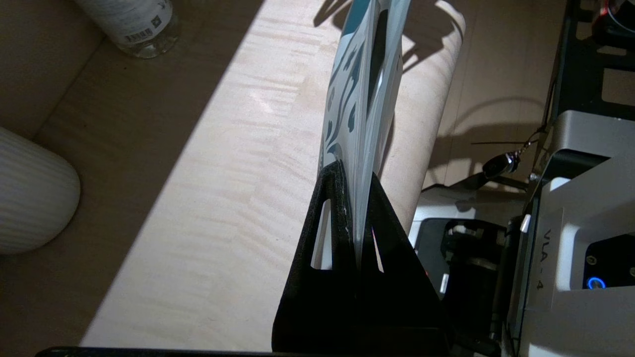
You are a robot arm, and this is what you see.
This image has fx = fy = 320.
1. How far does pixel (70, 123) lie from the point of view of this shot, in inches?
12.1
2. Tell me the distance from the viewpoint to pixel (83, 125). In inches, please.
12.1
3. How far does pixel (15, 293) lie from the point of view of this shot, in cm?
25.6
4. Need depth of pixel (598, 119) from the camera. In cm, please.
35.8
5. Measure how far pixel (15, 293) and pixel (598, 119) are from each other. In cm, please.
58.5
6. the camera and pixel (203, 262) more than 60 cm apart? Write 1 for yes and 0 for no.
0
